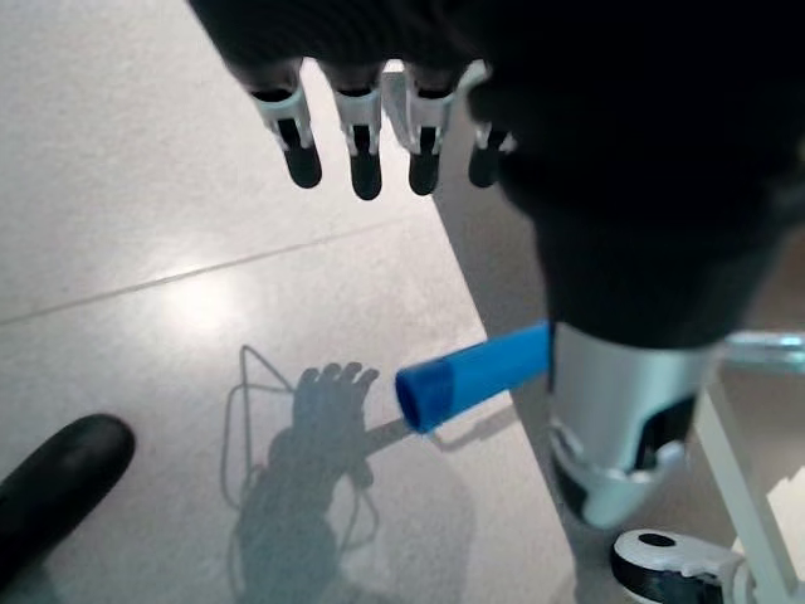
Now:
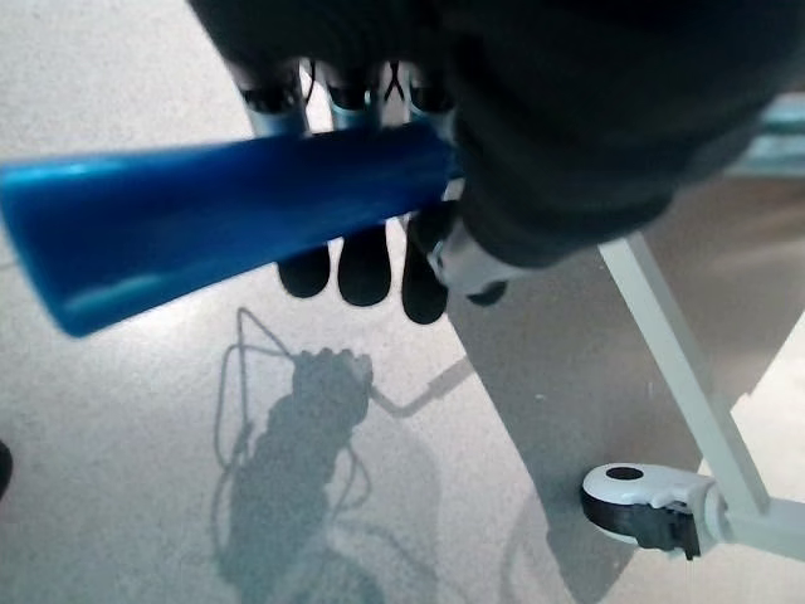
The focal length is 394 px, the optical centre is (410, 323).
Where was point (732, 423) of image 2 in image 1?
[768, 507]
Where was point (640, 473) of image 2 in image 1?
[673, 542]
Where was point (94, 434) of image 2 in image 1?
[199, 433]
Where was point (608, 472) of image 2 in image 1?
[640, 537]
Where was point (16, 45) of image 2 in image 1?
[180, 108]
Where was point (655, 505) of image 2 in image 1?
[685, 574]
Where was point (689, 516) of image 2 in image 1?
[718, 588]
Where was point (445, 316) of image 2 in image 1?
hidden
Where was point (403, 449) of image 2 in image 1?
[447, 484]
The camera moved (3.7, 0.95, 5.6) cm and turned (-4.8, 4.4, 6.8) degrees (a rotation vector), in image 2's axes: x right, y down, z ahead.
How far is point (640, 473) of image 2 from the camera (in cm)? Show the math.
Match in image 1: (673, 542)
Lens distortion: small
With the camera's turn undone = (673, 542) rotated by (4.8, -4.4, -6.8) degrees = (643, 464)
Disparity in y = 464 - 473 = -9 px, too small to triangulate
Depth by eye ≈ 49.1 cm
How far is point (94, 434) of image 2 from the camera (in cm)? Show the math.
Match in image 1: (199, 433)
Lens distortion: small
With the camera's turn undone = (199, 433) rotated by (4.8, -4.4, -6.8) degrees = (177, 429)
Disparity in x = 177 - 94 = 83 px
Pixels from centre = 177 - 410 = -233 px
Depth = (focal length * move right - pixels from centre * move ahead) / disparity = (394 * 3.7 - (-233) * 5.6) / 83 = (1457.8 - (-1304.8)) / 83 = 2762.6 / 83 = 33.3 cm
